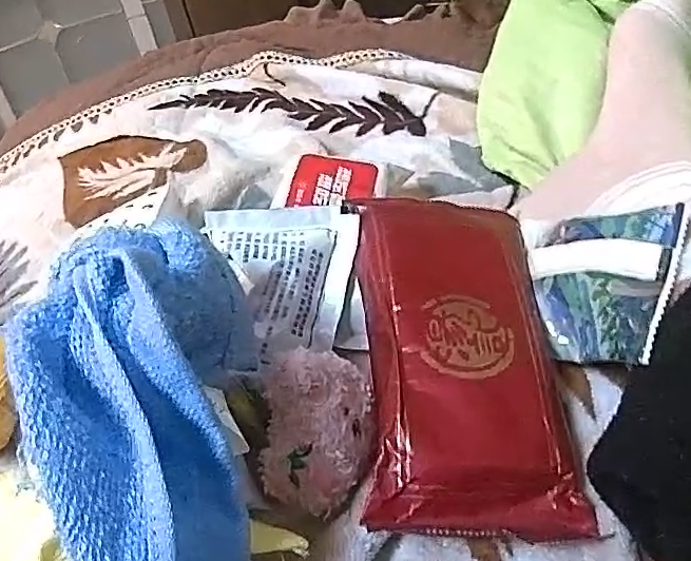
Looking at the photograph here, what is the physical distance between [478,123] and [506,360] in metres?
0.20

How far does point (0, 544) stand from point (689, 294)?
24.9cm

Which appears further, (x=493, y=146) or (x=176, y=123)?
(x=176, y=123)

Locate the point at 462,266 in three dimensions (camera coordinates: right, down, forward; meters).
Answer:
(0.048, -0.007, 0.267)

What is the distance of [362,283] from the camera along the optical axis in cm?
27.3

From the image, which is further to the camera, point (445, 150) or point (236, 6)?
point (236, 6)

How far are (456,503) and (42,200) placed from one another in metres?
0.38

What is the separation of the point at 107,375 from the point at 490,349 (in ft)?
0.46

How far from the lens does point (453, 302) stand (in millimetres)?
252

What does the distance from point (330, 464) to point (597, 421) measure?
0.362 feet

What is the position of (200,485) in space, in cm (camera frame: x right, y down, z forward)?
(-3.8, 5.3, 15.9)

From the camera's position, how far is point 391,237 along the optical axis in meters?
0.28

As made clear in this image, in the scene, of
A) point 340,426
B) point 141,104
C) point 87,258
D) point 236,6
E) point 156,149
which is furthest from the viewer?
point 236,6

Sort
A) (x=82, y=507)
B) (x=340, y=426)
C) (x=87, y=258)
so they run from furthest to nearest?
(x=340, y=426) > (x=87, y=258) > (x=82, y=507)

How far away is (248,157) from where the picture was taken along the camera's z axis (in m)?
0.41

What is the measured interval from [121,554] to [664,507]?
0.512ft

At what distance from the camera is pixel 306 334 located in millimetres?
269

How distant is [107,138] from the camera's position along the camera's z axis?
19.14 inches

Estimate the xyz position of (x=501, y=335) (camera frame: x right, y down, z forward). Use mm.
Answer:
(60, 20, 243)

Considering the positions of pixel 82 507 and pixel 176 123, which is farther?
pixel 176 123

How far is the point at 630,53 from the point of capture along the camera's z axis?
31.0 centimetres

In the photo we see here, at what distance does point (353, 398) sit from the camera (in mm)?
230

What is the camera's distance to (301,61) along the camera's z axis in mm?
512
